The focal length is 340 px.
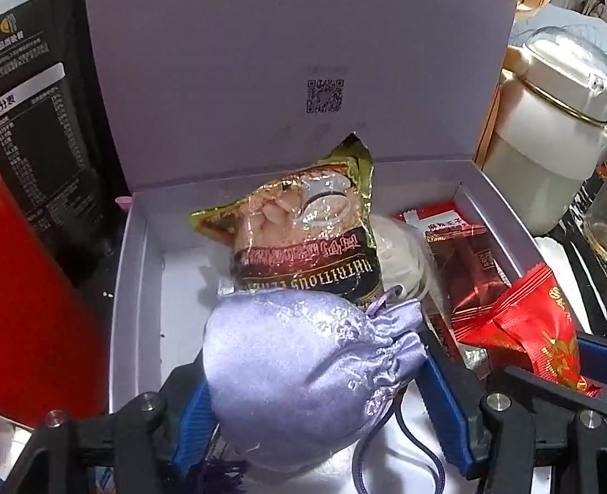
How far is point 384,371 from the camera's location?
0.094 m

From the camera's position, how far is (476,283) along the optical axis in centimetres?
17.1

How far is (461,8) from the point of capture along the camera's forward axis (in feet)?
0.430

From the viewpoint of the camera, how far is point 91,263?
7.86 inches

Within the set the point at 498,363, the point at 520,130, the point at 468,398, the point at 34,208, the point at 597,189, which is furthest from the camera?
the point at 597,189

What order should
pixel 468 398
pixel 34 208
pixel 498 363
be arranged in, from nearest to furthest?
pixel 468 398
pixel 498 363
pixel 34 208

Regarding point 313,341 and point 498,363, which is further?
point 498,363

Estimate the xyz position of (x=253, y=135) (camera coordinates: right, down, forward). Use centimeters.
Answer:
(-2.6, -5.8, 17.0)

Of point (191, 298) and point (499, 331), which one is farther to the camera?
point (191, 298)

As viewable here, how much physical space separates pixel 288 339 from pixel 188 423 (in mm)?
35

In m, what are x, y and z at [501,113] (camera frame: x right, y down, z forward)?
(0.136, -0.092, 0.194)

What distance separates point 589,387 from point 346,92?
7.15 inches

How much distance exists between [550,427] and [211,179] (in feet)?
0.619

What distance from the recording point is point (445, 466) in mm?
138

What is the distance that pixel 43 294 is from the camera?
11.0 cm

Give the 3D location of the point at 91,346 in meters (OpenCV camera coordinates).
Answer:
(-0.109, 0.050, 0.144)

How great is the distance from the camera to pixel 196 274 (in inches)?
8.17

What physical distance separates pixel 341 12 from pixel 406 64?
46mm

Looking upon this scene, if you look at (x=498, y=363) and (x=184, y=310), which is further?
(x=184, y=310)

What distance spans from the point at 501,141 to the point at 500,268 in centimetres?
9.0

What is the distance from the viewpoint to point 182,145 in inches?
6.49

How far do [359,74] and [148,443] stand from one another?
0.172m

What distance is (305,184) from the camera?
136 mm
